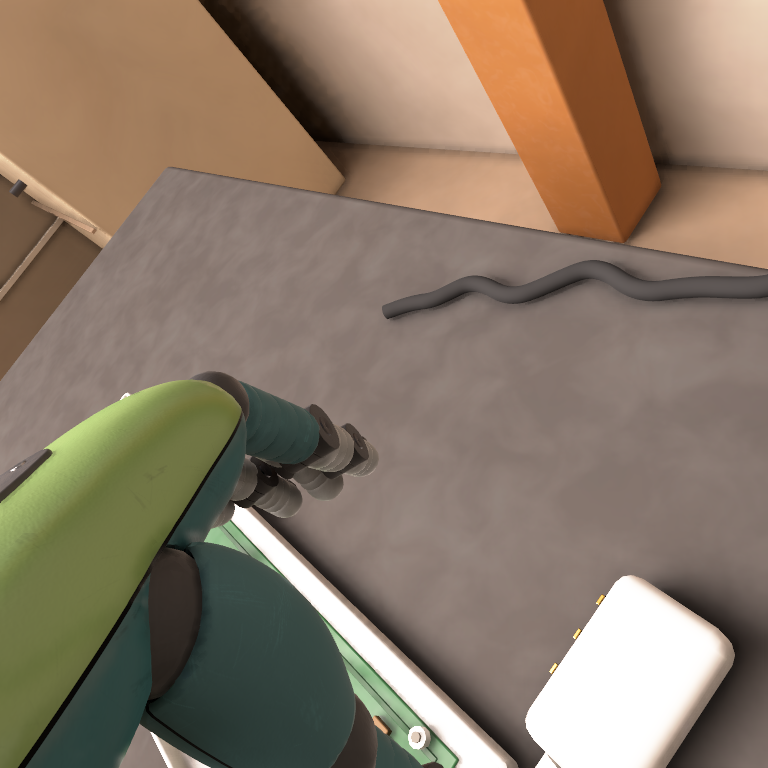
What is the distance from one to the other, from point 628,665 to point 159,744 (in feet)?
1.145

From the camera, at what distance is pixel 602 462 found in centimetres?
39.0

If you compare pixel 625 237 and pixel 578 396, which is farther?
pixel 625 237

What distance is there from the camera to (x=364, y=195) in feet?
6.725

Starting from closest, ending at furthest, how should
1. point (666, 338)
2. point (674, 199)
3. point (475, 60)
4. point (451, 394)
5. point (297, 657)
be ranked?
point (297, 657), point (666, 338), point (451, 394), point (475, 60), point (674, 199)

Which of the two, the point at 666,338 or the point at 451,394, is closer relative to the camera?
the point at 666,338

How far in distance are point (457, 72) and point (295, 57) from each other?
2.221 feet

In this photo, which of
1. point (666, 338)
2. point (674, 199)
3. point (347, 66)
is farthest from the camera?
point (347, 66)

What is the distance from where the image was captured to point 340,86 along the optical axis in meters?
1.960

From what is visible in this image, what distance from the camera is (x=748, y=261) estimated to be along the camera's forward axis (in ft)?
3.875

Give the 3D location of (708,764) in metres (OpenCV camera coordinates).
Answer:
(0.154, 0.181, 0.290)

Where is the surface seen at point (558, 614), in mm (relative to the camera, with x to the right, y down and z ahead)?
(103, 136, 360)

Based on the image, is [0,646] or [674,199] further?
[674,199]

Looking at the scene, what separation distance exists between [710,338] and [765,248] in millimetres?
973

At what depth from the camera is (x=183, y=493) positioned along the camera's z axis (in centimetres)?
10.3

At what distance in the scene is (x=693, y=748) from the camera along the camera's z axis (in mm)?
296

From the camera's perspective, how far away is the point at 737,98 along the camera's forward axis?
114.8 centimetres

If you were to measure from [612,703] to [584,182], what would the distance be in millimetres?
1154

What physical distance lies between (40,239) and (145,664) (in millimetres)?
2568

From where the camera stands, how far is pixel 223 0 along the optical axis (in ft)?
6.315

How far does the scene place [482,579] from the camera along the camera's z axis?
1.300 ft

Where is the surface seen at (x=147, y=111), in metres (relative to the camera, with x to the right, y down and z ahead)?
(-0.652, -0.752, 1.681)

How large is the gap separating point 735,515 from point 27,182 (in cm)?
196.6
